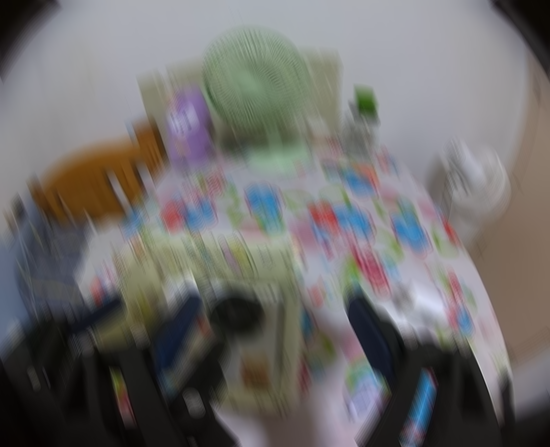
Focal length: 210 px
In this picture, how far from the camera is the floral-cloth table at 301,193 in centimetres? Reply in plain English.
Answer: Relative to the camera, the floral-cloth table at 301,193 sits at a depth of 42.3 centimeters.
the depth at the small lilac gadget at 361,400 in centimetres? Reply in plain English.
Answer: The small lilac gadget at 361,400 is at a depth of 15.9 centimeters.
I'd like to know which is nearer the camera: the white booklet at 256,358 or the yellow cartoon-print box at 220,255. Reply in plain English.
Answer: In the depth comparison of the white booklet at 256,358 and the yellow cartoon-print box at 220,255, the closer one is the white booklet.
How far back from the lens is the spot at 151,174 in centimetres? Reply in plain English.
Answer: The z-distance from the camera to the spot at 151,174 is 61.0 centimeters.
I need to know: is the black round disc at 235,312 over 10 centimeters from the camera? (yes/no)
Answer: yes
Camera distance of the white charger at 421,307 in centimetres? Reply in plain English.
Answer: In this image, the depth of the white charger at 421,307 is roughly 19.3 centimeters.
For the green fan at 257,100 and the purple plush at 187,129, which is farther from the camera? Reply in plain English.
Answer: Comparing how far the green fan at 257,100 and the purple plush at 187,129 are from the camera, the farther is the purple plush.
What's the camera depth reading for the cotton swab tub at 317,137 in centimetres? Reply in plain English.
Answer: The estimated depth of the cotton swab tub at 317,137 from the camera is 53.0 centimeters.
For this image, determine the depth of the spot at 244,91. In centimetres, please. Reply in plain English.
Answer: Looking through the camera, the spot at 244,91 is about 32.2 centimeters away.
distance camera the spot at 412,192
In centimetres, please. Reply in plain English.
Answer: In camera coordinates, the spot at 412,192 has a depth of 41.1 centimeters.
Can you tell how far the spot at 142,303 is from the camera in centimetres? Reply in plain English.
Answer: Looking through the camera, the spot at 142,303 is about 21.4 centimeters away.
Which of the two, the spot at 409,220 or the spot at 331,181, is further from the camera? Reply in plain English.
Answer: Looking at the spot at 409,220 and the spot at 331,181, the one further back is the spot at 331,181.
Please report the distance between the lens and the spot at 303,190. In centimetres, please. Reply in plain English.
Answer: From the look of it, the spot at 303,190 is 42.8 centimeters from the camera.
